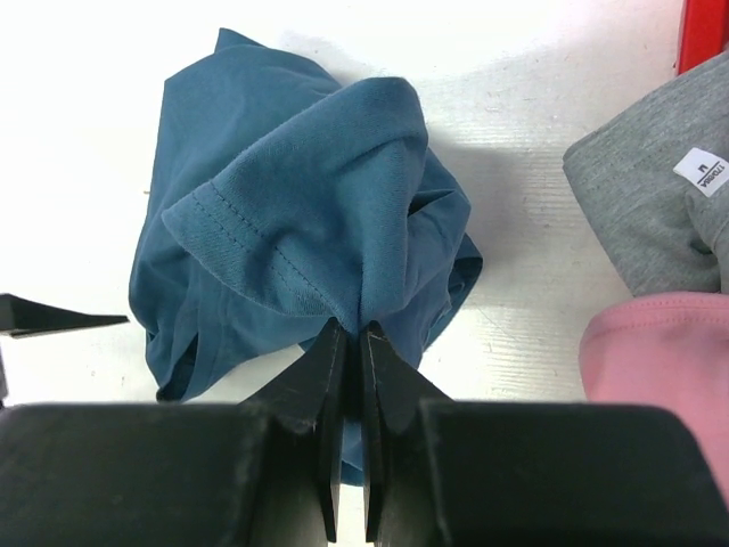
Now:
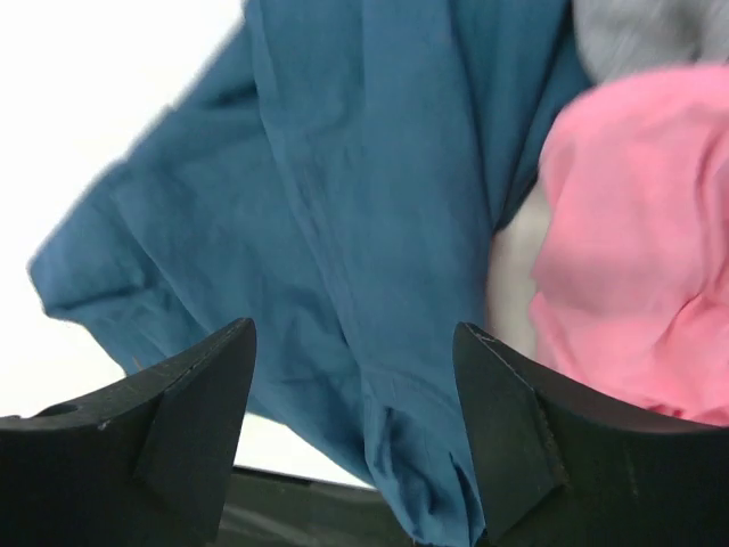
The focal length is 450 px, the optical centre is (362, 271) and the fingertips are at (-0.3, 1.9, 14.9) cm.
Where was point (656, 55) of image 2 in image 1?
[684, 273]
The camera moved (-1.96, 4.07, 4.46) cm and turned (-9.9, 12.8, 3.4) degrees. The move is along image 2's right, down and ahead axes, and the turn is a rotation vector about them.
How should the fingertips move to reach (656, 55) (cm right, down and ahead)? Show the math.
In image 1: (684, 273)
Lens distortion: small
With the camera's turn undone = (684, 273) rotated by (9.9, -12.8, -3.4) degrees = (552, 184)
Shift in y = 184 - 55 = 129 px
Pixels from centre = 184 - 271 = -87 px
Depth = (focal length × move down - pixels from centre × move ahead) / shift = (450 × 4.07 - (-87) × 4.46) / 129 = (1831.5 - (-388.02)) / 129 = 2219.52 / 129 = 17.2 cm
Right of the camera ≈ 11.4 cm
Down from the camera ≈ -8.4 cm
Offset = (right, down, depth) - fingertips = (11.4, -8.4, 17.2) - (-0.3, 1.9, 14.9) = (11.7, -10.3, 2.3) cm
Between the fingers? no
